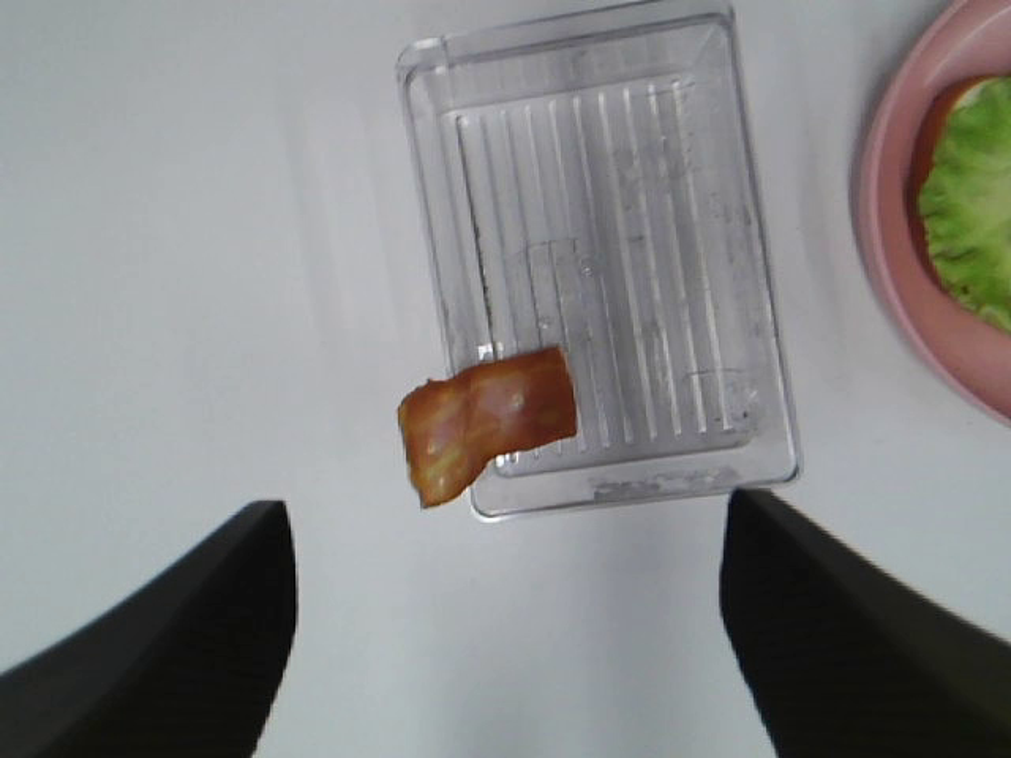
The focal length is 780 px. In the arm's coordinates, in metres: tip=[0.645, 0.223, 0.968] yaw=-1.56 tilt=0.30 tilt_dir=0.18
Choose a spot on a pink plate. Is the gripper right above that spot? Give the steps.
Pink plate: pixel (967, 43)
Going straight down, the gripper lands at: (518, 378)
Error right in the image ≈ 0.188 m
Error up in the image ≈ 0.147 m
Image right, in the arm's axes = (cos(yaw), sin(yaw)) = (cos(-1.56), sin(-1.56)) = (0.011, -1.000)
Image up, in the arm's axes = (-sin(yaw), cos(yaw)) = (1.000, 0.011)
Move = error right × image right + error up × image up = 0.188 × (0.011, -1.000) + 0.147 × (1.000, 0.011) = (0.149, -0.186) m
Goal = tip + move = (0.645, 0.223) + (0.149, -0.186) = (0.794, 0.037) m
Distance to move = √(0.149² + (-0.186)²) = 0.238 m
Lined up (within 0.02 m)? 0.238 ≥ 0.02, so no
